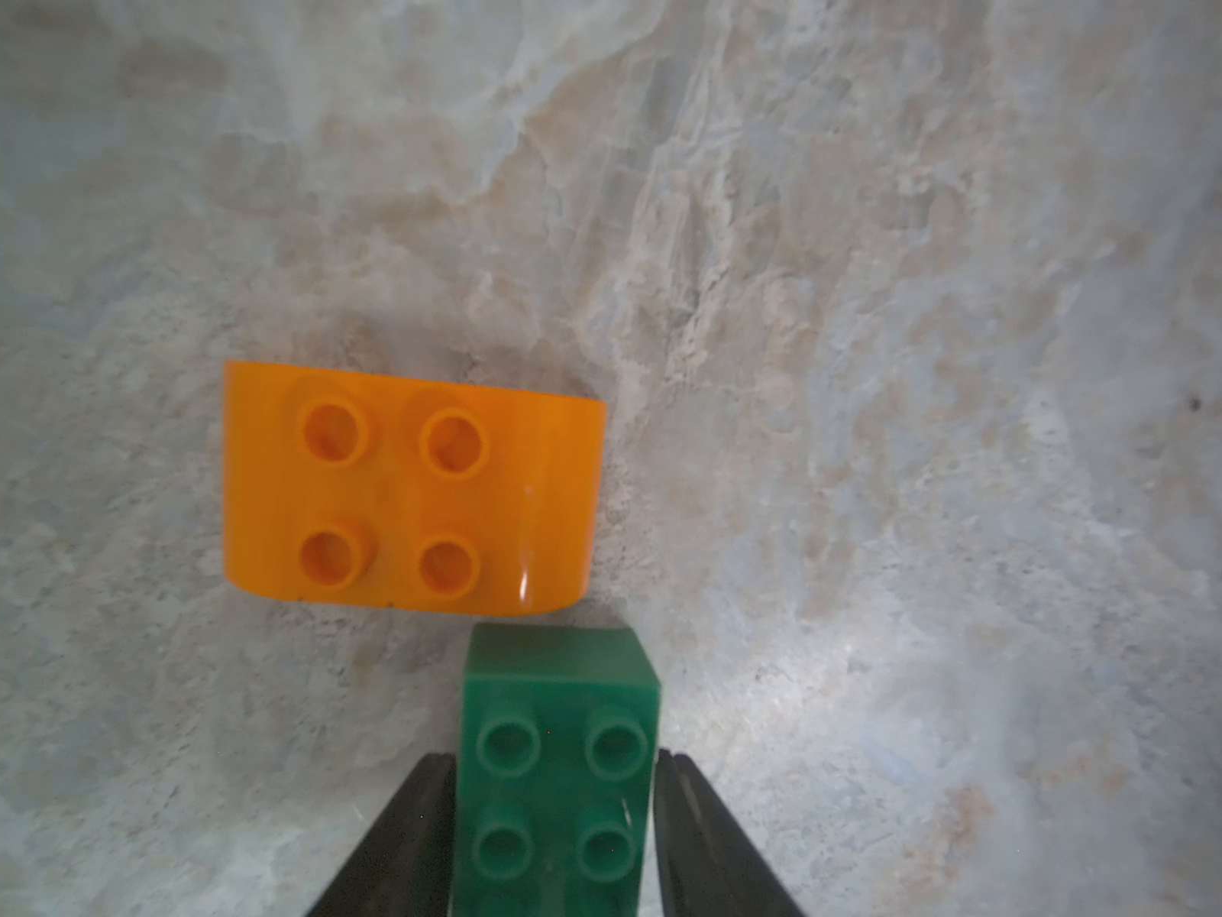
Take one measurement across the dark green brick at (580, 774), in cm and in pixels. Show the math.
Actual size ≈ 3.0 cm
Edges: (457, 767), (653, 779)
Size in the image = sqrt((653 - 457)^2 + (779 - 767)^2) = 196 px
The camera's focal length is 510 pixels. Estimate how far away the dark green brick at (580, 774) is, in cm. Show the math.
Depth = focal length * actual size / size in the image = 510 * 3.0 / 196 = 7.8 cm
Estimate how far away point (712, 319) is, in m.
0.09
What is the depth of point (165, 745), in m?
0.09
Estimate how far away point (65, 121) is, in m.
0.07
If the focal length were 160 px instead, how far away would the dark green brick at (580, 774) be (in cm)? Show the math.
Depth = focal length * actual size / size in the image = 160 * 3.0 / 196 = 2.4 cm
